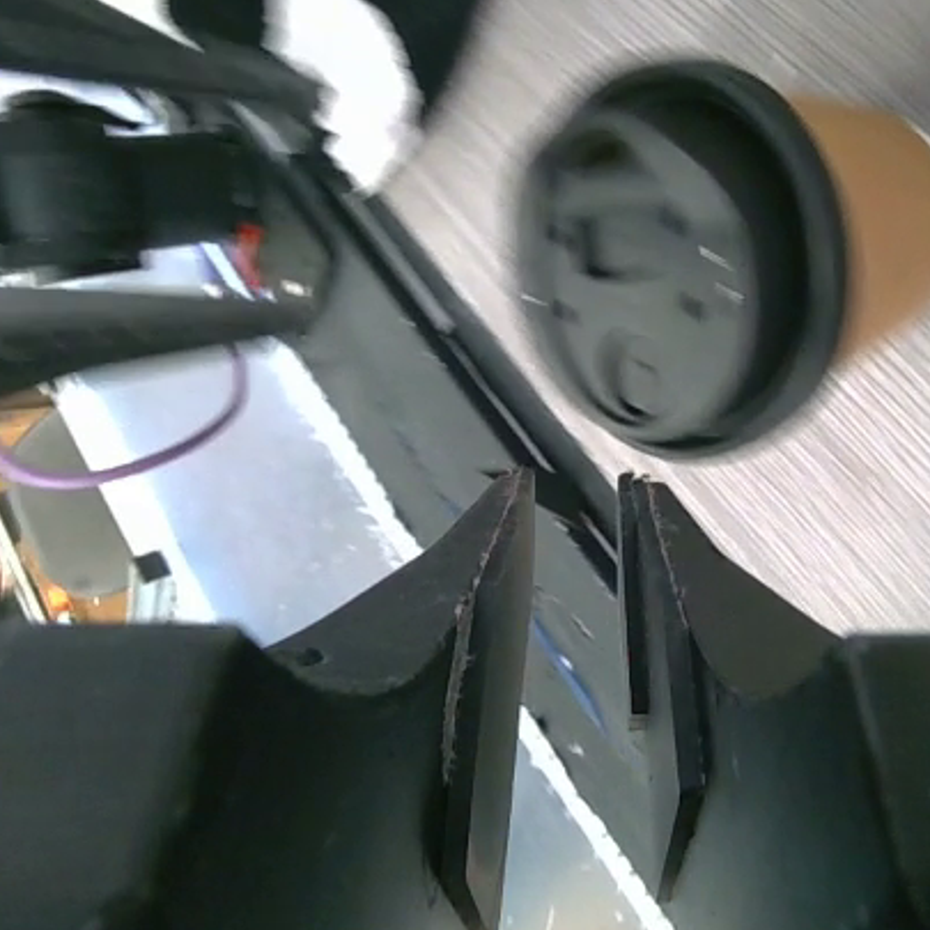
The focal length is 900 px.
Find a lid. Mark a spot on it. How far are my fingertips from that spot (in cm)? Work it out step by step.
Where the fingertips would meet: at (576, 498), depth ≈ 14.9 cm
Lid: at (678, 219), depth ≈ 17.6 cm
Ahead = object depth − fingertip depth = 17.6 − 14.9 = 2.7 cm
Right of the fingertips ≈ 1.9 cm
Down from the fingertips ≈ -5.1 cm
Distance = √(ahead² + right² + down²) = √(2.7² + 1.9² + (-5.1)²) = 6.1 cm
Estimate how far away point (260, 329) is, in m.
0.160
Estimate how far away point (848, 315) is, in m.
0.174
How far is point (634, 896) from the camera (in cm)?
42.2
